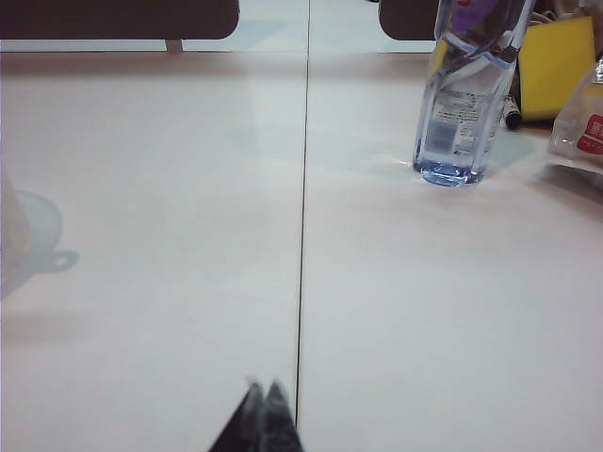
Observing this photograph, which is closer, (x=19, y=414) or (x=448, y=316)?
(x=19, y=414)

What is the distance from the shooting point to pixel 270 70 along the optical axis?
0.591 m

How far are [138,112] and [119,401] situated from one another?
35.5 centimetres

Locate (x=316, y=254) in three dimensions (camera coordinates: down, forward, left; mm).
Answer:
(21, 297, -6)

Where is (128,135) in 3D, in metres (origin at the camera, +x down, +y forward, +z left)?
(-0.091, 0.437, 0.181)

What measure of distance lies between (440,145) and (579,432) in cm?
22.7

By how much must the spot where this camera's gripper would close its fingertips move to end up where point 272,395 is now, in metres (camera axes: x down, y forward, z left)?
(0.048, 0.119, 0.008)

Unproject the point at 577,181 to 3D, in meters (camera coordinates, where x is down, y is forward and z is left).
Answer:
(-0.037, 0.370, -0.232)

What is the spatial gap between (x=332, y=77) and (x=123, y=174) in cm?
31.0

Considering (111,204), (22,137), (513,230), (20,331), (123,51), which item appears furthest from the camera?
(123,51)

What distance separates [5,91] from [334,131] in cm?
41.4

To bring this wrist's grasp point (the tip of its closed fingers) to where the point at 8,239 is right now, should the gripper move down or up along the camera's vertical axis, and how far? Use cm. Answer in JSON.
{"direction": "up", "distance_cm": 2.7}

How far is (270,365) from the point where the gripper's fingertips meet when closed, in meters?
0.138

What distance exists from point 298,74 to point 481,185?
31.5 cm

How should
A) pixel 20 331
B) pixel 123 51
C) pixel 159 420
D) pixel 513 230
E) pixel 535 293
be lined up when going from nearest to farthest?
pixel 159 420 → pixel 20 331 → pixel 535 293 → pixel 513 230 → pixel 123 51

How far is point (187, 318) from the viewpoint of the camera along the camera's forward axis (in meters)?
0.252

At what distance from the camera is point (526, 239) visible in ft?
1.016

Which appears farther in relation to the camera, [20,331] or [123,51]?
[123,51]

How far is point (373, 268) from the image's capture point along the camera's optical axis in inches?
11.24

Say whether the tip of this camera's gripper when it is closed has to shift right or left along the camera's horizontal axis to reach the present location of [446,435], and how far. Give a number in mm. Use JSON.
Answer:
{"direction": "right", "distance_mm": 73}

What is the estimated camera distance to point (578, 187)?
0.362 metres

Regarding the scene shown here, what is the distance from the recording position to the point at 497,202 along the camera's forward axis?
344 mm

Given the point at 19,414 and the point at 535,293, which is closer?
the point at 19,414

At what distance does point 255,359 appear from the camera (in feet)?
0.758

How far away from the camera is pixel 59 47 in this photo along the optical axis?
0.667m

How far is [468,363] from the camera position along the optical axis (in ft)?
0.752

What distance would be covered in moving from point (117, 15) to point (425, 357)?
2.028ft
